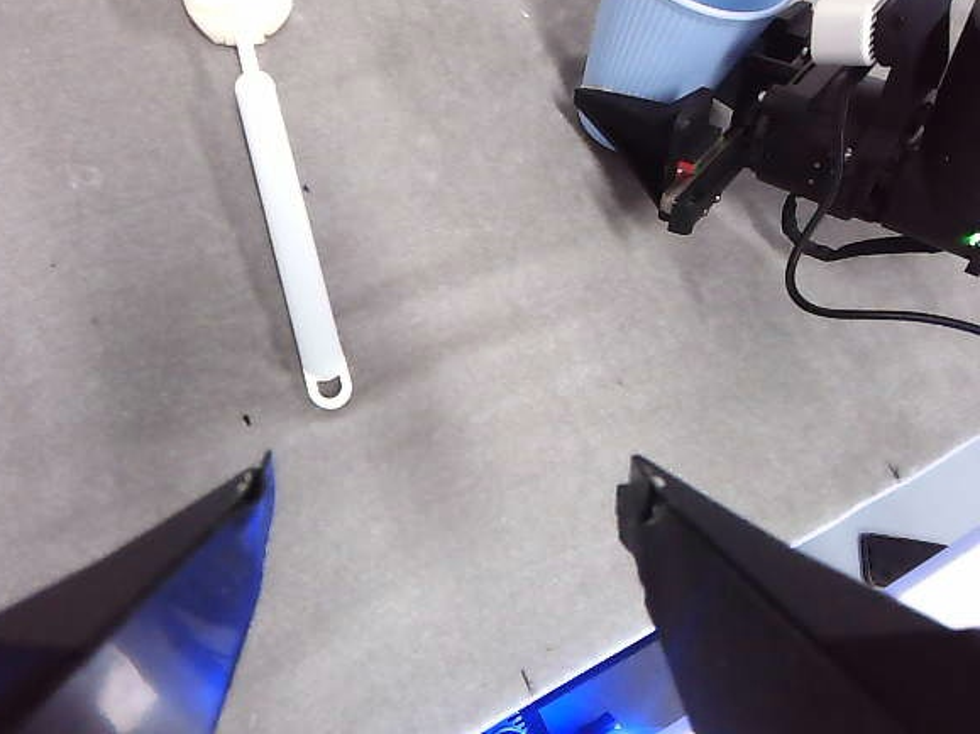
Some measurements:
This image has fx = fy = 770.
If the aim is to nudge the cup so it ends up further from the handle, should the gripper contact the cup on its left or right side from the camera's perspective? Left.
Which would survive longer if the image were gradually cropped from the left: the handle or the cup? The cup.
